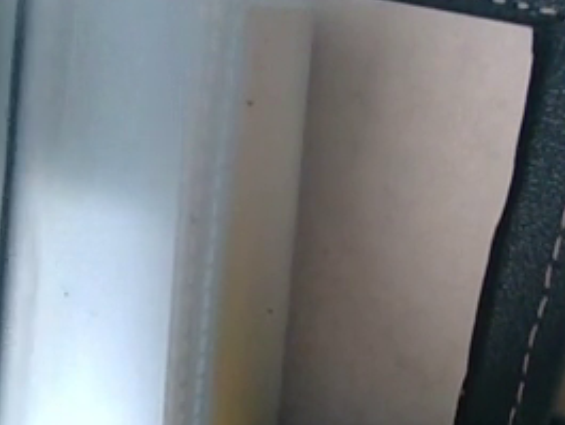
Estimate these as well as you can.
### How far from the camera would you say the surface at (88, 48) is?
9.8 cm

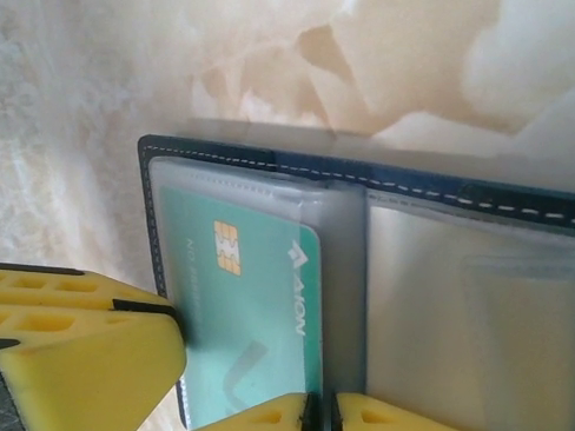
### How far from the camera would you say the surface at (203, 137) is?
12.5 cm

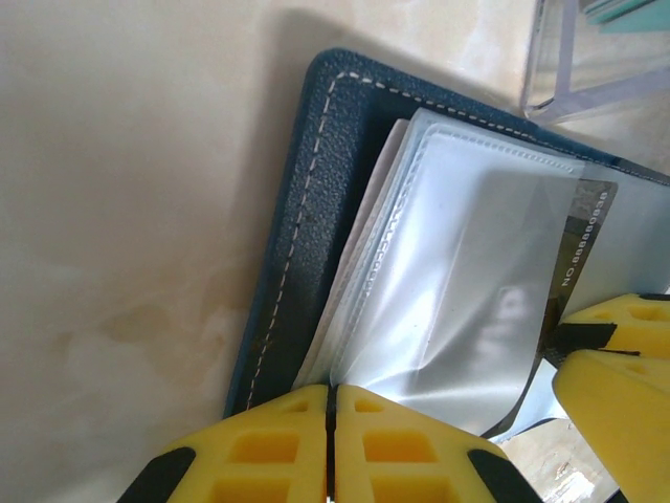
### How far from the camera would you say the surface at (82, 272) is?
6.1 cm

